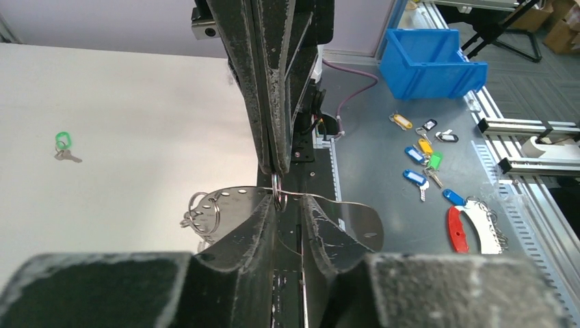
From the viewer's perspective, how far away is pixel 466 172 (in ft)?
2.08

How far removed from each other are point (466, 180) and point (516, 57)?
8.676 feet

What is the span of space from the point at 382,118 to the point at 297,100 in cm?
60.2

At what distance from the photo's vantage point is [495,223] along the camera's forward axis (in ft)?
1.85

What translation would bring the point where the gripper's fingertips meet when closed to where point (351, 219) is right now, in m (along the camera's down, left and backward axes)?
(0.082, -0.112, -0.389)

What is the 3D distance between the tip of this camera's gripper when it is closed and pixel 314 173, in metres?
0.45

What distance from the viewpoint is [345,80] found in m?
0.78

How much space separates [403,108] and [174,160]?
55.4 cm

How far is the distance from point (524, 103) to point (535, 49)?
0.84m

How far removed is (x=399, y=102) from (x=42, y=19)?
94.7 centimetres

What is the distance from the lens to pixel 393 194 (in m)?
0.58

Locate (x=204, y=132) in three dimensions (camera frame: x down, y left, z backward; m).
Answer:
(-0.070, 0.188, -0.636)

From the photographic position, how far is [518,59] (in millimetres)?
2502

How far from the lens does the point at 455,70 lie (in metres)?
0.69

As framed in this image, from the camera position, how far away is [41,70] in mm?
703

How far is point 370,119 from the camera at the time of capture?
0.70 m

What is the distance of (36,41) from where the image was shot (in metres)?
0.80

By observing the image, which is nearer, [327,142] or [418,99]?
[327,142]

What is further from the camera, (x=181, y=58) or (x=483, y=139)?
(x=181, y=58)

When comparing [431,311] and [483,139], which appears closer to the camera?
[431,311]

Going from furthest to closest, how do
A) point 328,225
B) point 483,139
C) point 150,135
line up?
1. point 483,139
2. point 150,135
3. point 328,225

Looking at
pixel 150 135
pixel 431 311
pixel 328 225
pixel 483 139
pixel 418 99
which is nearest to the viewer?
pixel 431 311

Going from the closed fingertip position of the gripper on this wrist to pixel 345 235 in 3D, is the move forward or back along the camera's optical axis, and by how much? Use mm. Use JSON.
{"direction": "back", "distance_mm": 57}

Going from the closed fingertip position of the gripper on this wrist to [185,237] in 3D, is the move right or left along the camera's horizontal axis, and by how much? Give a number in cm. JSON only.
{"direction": "left", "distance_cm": 18.0}

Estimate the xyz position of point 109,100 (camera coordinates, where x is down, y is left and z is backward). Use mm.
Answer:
(-149, 417, -667)

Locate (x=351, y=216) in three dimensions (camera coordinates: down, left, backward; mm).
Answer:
(95, -112, -544)

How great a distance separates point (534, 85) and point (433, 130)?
91.10 inches
